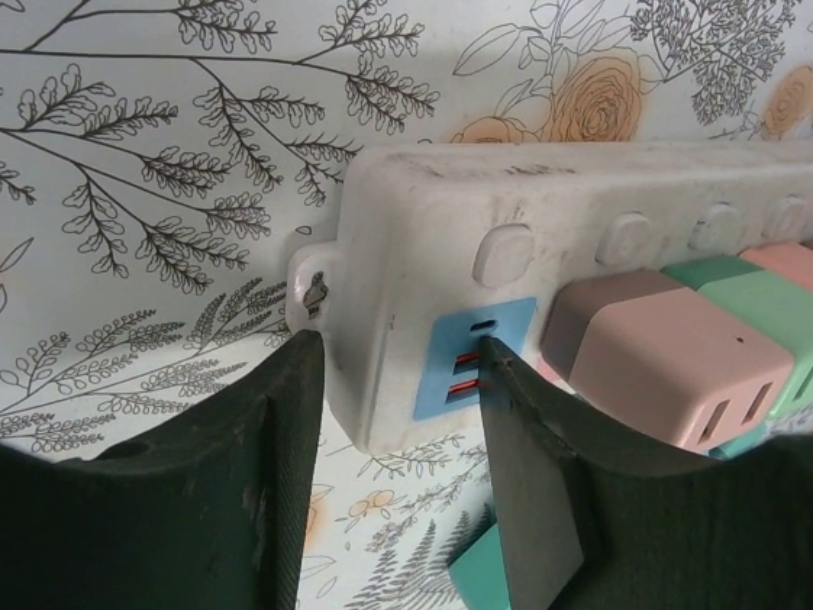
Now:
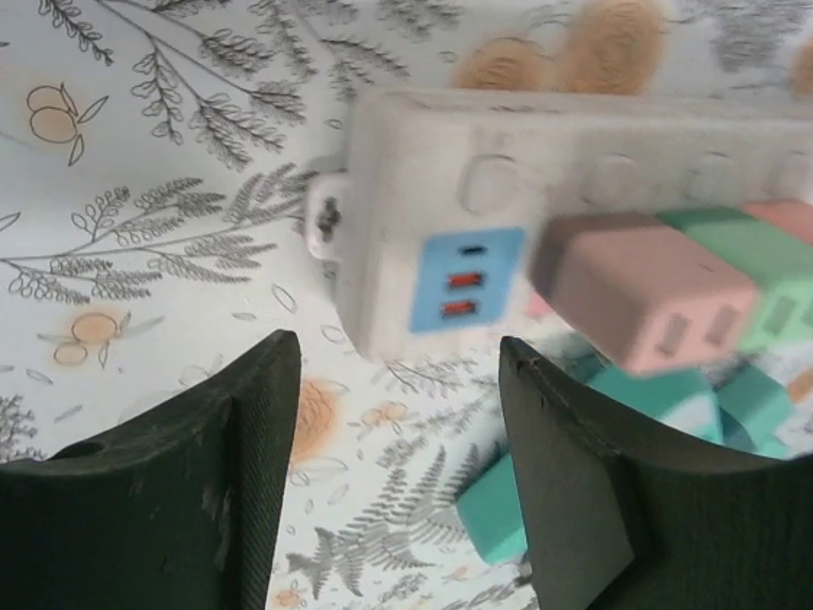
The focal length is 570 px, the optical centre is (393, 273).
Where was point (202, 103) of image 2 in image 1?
[149, 230]
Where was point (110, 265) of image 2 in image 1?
[52, 417]
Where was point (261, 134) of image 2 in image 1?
[221, 252]
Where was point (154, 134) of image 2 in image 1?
[94, 270]
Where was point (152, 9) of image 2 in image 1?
[80, 136]
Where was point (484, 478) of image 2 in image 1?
[475, 544]
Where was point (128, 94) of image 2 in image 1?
[58, 233]
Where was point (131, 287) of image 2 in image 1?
[79, 435]
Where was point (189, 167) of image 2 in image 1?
[139, 299]
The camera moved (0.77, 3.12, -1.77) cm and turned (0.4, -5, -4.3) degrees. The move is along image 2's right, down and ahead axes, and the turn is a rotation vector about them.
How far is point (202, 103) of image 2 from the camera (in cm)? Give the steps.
Match in image 1: (149, 230)
Lens distortion: small
With the camera's turn undone = (149, 230) rotated by (-0.4, 5, 4.3) degrees = (210, 220)
Disparity in y = 220 − 103 = 117 px
Pixels from centre = 220 − 273 = -53 px
Depth = (focal length × move down − pixels from centre × move ahead) / disparity = (570 × 3.12 − (-53) × (-1.77)) / 117 = (1778.4 − 93.81) / 117 = 1684.59 / 117 = 14.4 cm
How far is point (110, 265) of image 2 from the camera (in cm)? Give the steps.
Match in image 1: (52, 417)
Lens distortion: small
With the camera's turn undone = (52, 417) rotated by (-0.4, 5, 4.3) degrees = (107, 391)
Disparity in y = 391 − 265 = 126 px
Pixels from centre = 391 − 273 = 118 px
Depth = (focal length × move down − pixels from centre × move ahead) / disparity = (570 × 3.12 − 118 × (-1.77)) / 126 = (1778.4 − (-208.86)) / 126 = 1987.26 / 126 = 15.8 cm
